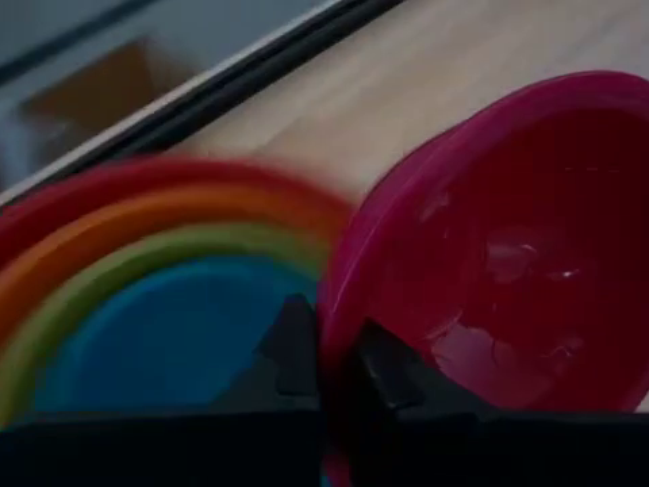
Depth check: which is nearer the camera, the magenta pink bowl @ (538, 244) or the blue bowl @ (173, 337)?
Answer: the magenta pink bowl
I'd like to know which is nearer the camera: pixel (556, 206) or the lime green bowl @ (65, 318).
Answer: pixel (556, 206)
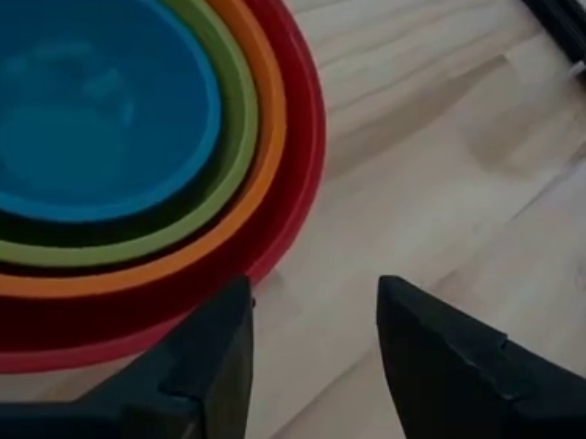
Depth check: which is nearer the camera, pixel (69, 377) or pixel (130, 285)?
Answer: pixel (130, 285)
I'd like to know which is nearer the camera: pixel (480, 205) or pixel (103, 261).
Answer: pixel (103, 261)
